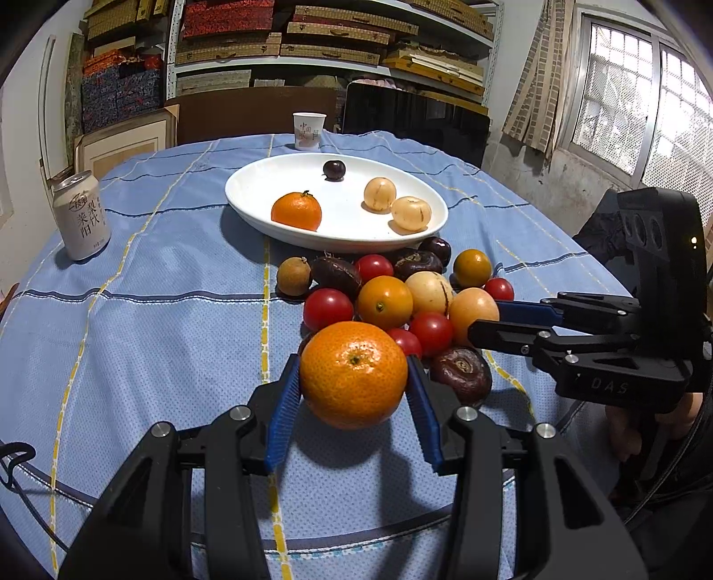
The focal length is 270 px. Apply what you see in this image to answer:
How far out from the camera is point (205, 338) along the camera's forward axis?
16.2cm

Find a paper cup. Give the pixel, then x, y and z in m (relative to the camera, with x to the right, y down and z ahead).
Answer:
(309, 130), at (-0.091, -0.348, 0.505)

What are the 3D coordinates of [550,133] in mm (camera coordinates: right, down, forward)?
(1066, -864, 997)

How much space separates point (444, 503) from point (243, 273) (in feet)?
0.706

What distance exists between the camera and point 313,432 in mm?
129

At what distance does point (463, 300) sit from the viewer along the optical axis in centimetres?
17.2

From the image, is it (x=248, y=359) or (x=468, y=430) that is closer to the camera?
(x=468, y=430)

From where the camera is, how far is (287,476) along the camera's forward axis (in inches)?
4.27

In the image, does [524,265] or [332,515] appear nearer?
[332,515]

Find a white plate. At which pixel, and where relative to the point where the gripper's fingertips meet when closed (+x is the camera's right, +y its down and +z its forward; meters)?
(268, 178), offset (-0.111, -0.188, 0.198)

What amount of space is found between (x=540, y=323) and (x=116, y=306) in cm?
32.1

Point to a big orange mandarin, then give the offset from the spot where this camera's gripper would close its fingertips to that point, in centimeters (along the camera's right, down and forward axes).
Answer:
(353, 374), offset (0.1, -0.5, -3.3)

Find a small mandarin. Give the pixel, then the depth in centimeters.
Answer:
(297, 211), 22.3 centimeters

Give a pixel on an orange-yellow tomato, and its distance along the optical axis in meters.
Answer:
(384, 302), 0.166 meters

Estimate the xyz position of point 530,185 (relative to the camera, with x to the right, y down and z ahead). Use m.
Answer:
(1.099, -0.668, 1.336)

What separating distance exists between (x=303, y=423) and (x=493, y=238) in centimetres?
33.1

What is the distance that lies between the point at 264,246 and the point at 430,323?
16.4 centimetres

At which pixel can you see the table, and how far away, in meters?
[147,339], 0.148 meters

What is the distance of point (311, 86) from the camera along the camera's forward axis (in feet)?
3.795

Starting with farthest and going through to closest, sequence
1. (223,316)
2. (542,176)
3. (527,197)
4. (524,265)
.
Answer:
(527,197) > (542,176) > (524,265) > (223,316)

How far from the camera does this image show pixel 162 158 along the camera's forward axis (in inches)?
18.14

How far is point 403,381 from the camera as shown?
4.18 inches

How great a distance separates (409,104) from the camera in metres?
1.214
